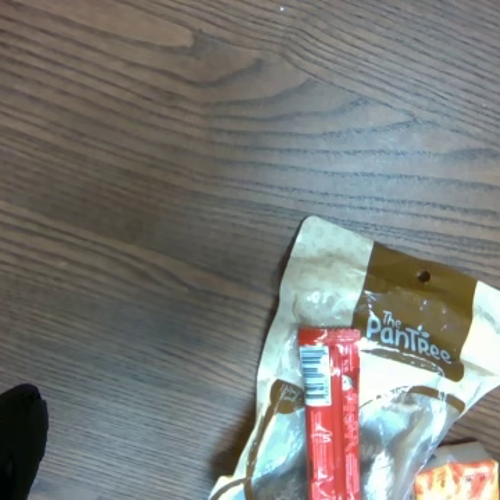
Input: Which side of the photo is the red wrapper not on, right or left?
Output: left
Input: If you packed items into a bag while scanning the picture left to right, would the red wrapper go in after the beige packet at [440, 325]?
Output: no
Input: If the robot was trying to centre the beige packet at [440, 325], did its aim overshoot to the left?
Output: yes
